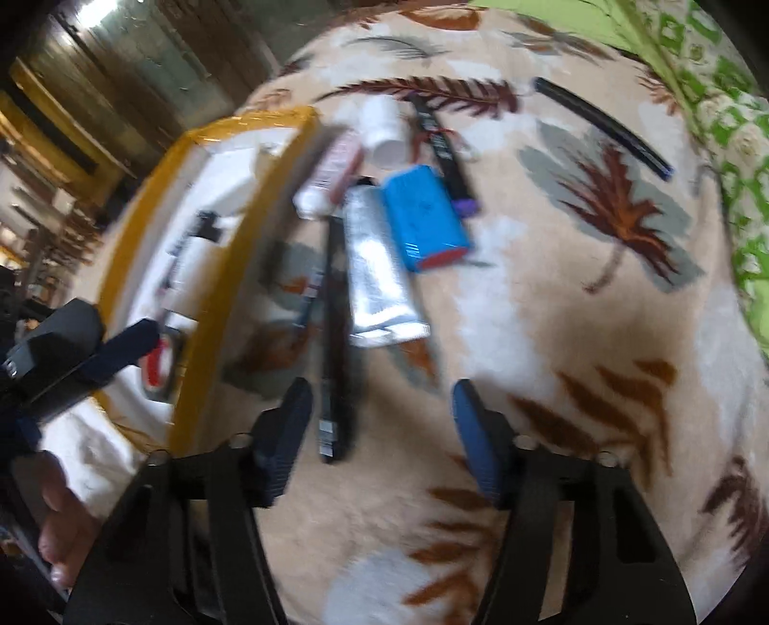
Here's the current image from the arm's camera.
Euclidean the blue battery pack at (428, 233)–the leaf-patterned blanket at (591, 318) - 0.096 m
the blue battery pack at (428, 233) width across - 0.036 m
the blue battery pack at (428, 233) observed depth - 0.151 m
